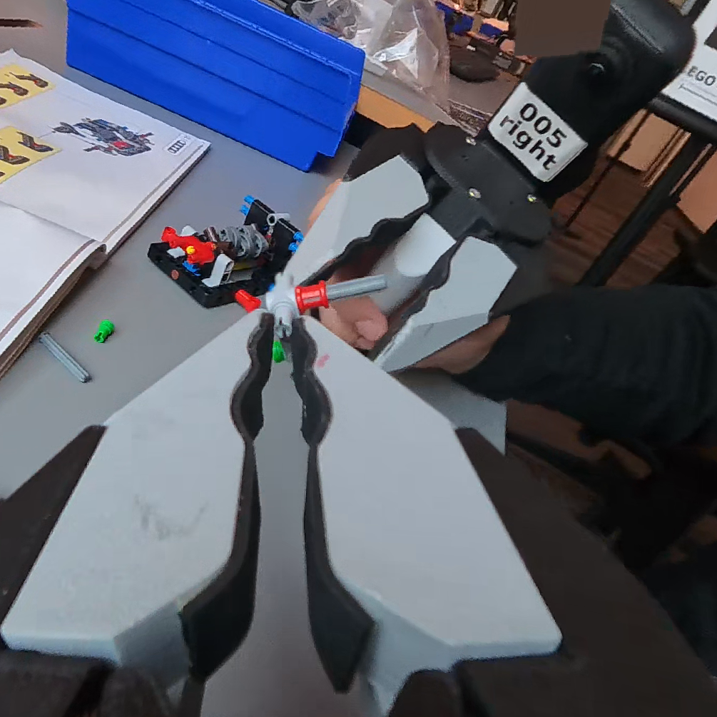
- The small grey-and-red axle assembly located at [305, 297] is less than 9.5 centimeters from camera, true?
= No.
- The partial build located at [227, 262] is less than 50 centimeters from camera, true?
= Yes.
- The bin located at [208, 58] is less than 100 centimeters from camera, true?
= Yes.
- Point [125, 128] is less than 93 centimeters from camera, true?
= Yes.
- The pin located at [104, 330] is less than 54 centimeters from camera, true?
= Yes.
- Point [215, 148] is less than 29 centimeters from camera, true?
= No.
